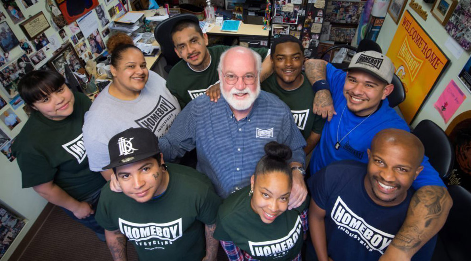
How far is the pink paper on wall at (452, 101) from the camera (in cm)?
199.5
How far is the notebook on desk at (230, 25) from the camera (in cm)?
375.2
